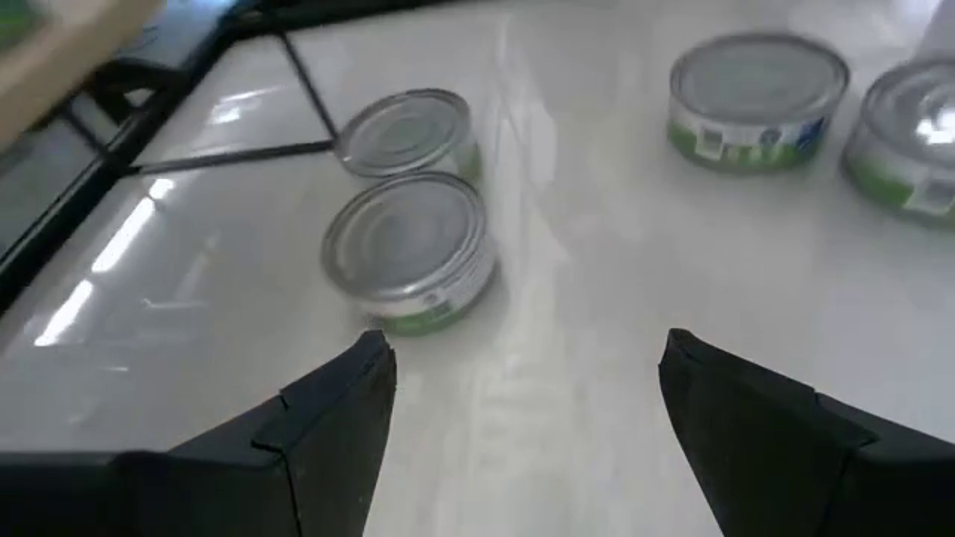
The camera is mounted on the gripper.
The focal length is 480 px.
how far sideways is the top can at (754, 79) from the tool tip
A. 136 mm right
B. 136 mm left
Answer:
A
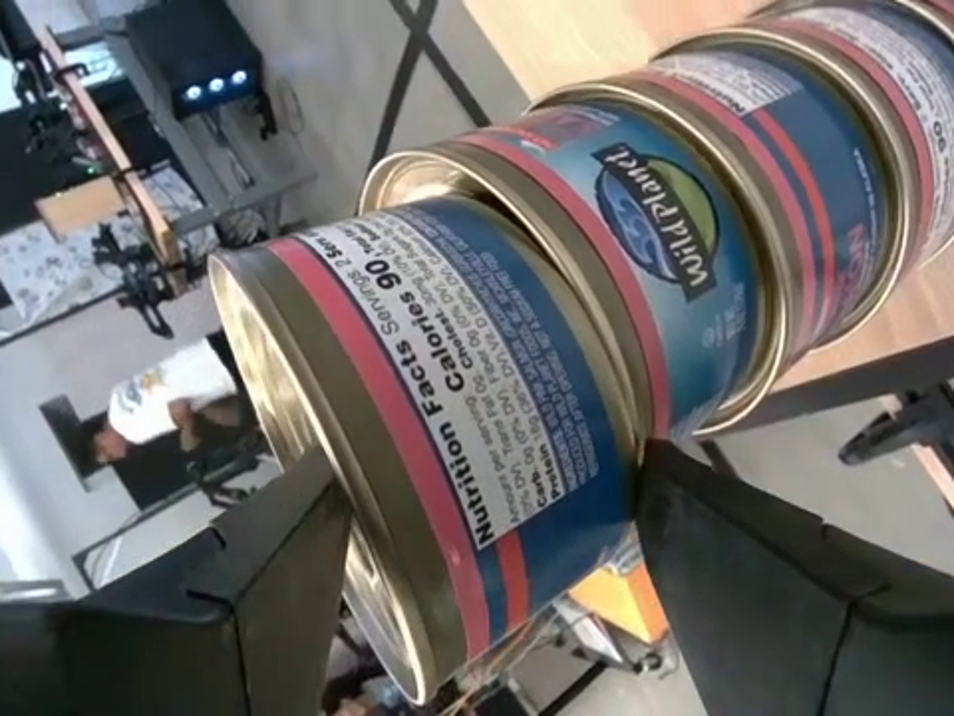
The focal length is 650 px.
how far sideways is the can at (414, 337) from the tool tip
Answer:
12 mm left
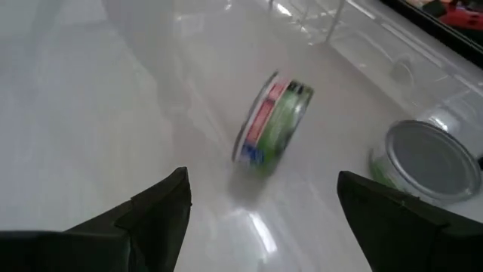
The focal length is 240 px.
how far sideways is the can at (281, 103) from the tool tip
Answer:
12 mm right
